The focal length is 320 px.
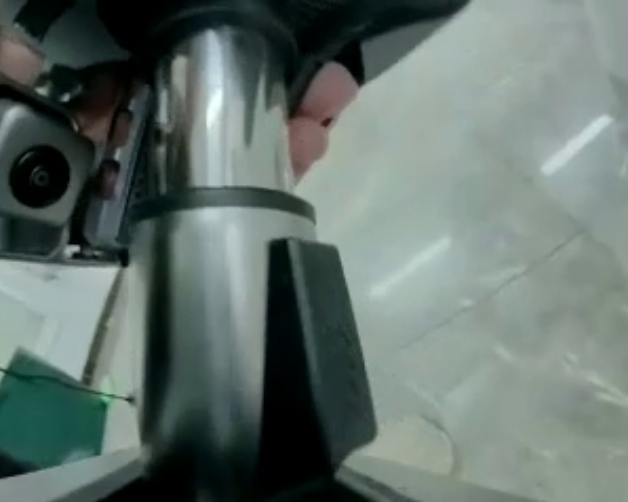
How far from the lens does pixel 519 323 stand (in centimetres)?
41.7

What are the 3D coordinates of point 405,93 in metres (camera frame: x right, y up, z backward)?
(0.280, 0.460, -0.926)

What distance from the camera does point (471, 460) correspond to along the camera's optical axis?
0.354 m

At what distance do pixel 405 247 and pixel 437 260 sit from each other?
0.256ft

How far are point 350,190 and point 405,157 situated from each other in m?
0.161

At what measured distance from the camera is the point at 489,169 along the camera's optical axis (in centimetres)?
59.0

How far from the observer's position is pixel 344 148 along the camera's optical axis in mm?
988

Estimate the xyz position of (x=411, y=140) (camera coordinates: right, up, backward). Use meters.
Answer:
(0.246, 0.272, -0.793)

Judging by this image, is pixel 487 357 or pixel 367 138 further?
pixel 367 138

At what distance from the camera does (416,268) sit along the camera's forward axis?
58.8cm

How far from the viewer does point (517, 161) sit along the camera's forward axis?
0.556 m

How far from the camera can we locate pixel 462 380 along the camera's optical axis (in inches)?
16.80

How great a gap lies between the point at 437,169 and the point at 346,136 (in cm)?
41.5

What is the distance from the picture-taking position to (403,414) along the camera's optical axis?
449 mm

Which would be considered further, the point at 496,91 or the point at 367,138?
the point at 367,138

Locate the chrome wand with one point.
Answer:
(211, 235)

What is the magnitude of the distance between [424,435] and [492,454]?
9.5 centimetres
